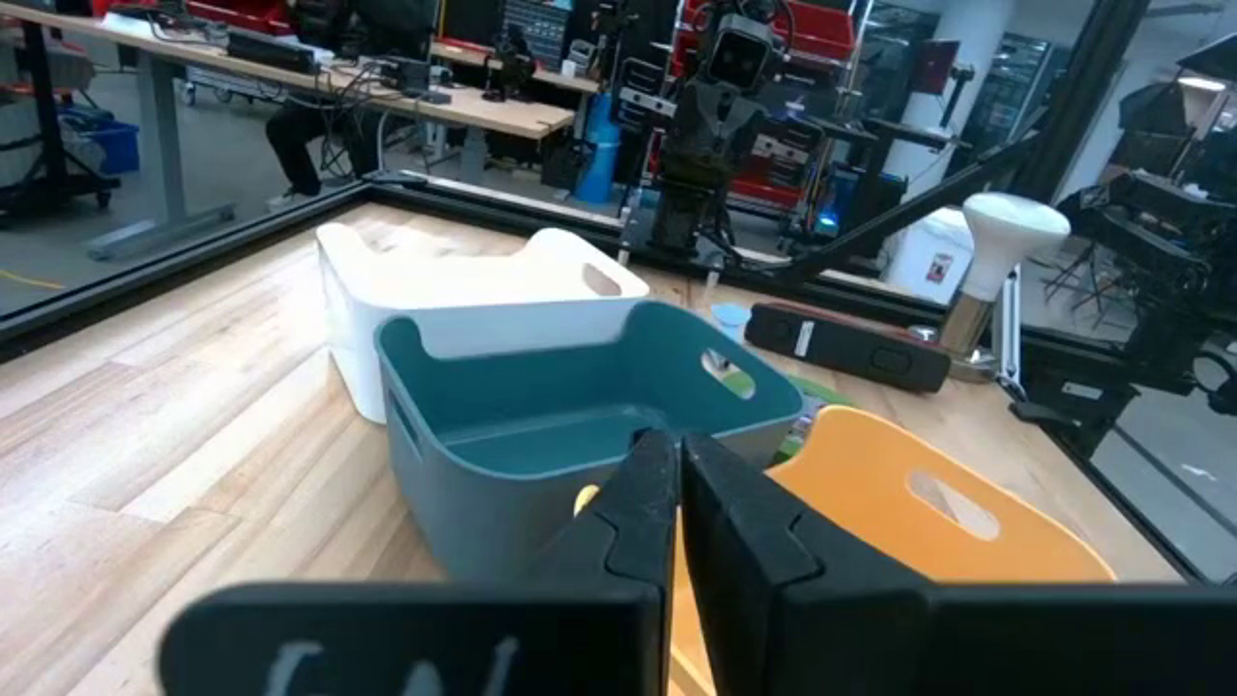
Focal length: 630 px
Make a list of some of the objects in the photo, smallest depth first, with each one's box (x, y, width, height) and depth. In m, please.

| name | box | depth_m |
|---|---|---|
| orange plastic bin | [671, 406, 444, 288] | 0.324 |
| white plastic bin | [317, 222, 332, 201] | 0.339 |
| teal plastic bin | [377, 302, 425, 278] | 0.361 |
| blue plastic crate | [83, 122, 56, 52] | 3.025 |
| computer monitor | [910, 41, 51, 54] | 3.709 |
| white plastic bin | [881, 209, 93, 96] | 3.763 |

